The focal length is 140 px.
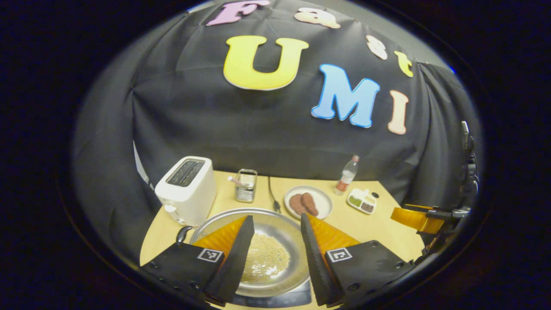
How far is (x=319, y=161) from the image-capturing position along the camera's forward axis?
66.4 cm

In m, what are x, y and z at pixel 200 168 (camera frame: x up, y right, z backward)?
(-0.047, -0.247, -0.408)

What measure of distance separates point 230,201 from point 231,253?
1.550 feet

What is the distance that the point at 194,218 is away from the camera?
12.53 inches

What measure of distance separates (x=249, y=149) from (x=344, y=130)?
0.453 meters

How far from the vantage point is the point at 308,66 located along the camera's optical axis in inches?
16.95

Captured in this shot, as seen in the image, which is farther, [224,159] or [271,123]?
[224,159]

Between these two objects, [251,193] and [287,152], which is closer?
[251,193]

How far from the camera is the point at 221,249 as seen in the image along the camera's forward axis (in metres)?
0.078

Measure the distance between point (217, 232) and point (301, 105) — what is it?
54.4 cm

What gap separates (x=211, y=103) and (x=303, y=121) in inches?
15.44

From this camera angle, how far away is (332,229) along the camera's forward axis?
102mm

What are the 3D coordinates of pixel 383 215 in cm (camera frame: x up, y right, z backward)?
(-33.9, 55.5, -47.0)

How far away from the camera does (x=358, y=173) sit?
2.370 ft

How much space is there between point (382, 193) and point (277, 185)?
662mm

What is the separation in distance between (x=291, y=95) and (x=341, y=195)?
0.579 m

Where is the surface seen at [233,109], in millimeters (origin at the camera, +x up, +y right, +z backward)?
(213, -163, -504)

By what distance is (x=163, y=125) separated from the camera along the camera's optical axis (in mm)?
501

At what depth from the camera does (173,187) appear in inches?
11.64

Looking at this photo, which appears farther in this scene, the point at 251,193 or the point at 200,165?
the point at 251,193

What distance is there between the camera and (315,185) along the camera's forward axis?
26.35 inches
